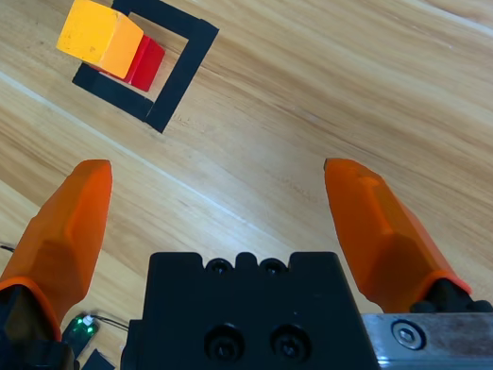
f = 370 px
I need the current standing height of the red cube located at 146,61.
It stands 41 millimetres high.
